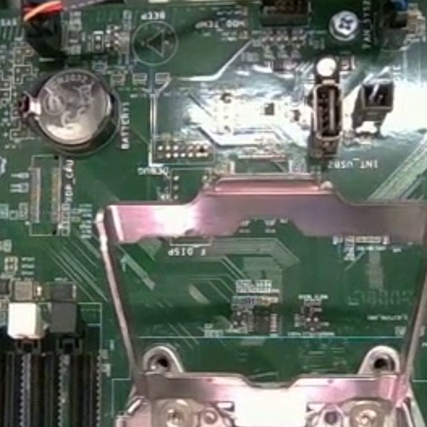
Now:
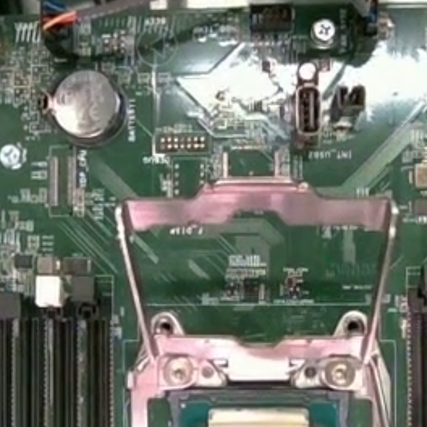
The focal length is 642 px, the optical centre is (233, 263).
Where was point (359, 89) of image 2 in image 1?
[387, 88]
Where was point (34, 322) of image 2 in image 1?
[9, 357]
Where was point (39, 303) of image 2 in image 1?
[12, 333]
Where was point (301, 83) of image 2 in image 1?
[320, 80]
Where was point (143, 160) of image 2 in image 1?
[137, 171]
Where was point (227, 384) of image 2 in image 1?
out of view
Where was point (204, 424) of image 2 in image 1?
out of view
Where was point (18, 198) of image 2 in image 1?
out of view
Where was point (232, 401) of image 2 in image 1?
out of view
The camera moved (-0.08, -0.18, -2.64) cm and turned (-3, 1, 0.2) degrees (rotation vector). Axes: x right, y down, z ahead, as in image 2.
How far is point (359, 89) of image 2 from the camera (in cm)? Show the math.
Same point in image 1: (387, 88)
Lens distortion: small
Corrected for the turn = (387, 88) rotated by (3, -1, -0.2) degrees = (377, 52)
Parallax in y = 52 − 89 = -37 px
Pixels from centre = 52 − 263 = -211 px
Depth = (focal length × move down − pixels from centre × move ahead) / parallax = (642 × (-0.18) − (-211) × (-2.64)) / (-37) = (-115.56 − 557.04) / (-37) = -672.6 / (-37) = 18.2 cm
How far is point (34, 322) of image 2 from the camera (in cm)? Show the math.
Same point in image 1: (9, 357)
Lens distortion: small
Corrected for the turn = (9, 357) rotated by (3, -1, -0.2) degrees = (-2, 324)
Parallax in x = -2 − 34 = -36 px
Pixels from centre = -2 − 233 = -235 px
Depth = (focal length × move right − pixels from centre × move ahead) / parallax = (642 × (-0.08) − (-235) × (-2.64)) / (-36) = (-51.36 − 620.4) / (-36) = -671.76 / (-36) = 18.7 cm
